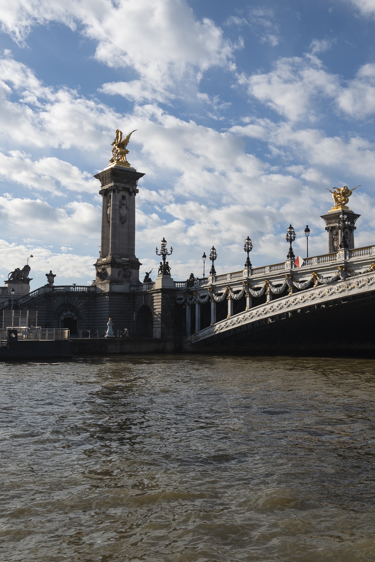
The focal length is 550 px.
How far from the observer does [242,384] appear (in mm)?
25789

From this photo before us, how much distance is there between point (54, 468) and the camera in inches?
412

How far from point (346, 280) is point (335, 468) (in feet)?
102

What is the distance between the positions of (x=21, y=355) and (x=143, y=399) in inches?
916

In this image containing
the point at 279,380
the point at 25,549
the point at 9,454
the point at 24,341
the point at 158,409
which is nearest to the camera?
the point at 25,549

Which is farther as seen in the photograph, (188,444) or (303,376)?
(303,376)

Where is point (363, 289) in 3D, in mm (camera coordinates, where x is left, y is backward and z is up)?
(-12274, -38257, -624)

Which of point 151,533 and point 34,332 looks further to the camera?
point 34,332

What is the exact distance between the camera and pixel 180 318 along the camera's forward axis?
64297mm

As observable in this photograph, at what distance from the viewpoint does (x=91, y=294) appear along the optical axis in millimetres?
67171

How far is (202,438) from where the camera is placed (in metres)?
13.2

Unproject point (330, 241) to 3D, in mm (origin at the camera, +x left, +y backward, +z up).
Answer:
(-18651, -71754, 5210)

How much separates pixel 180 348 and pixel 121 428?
4419 centimetres

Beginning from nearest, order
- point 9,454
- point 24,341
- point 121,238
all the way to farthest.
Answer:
point 9,454, point 24,341, point 121,238

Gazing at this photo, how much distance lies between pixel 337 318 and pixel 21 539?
41934 millimetres

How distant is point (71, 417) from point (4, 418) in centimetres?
187

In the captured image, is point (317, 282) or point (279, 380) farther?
point (317, 282)

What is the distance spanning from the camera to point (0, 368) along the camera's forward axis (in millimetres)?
34043

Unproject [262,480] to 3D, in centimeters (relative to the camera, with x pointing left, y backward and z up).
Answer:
(-131, -969, -350)

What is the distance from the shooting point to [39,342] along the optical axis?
42.1m

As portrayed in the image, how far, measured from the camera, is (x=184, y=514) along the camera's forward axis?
8.16 m

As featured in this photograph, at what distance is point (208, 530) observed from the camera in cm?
754

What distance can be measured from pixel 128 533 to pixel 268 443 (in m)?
5.75
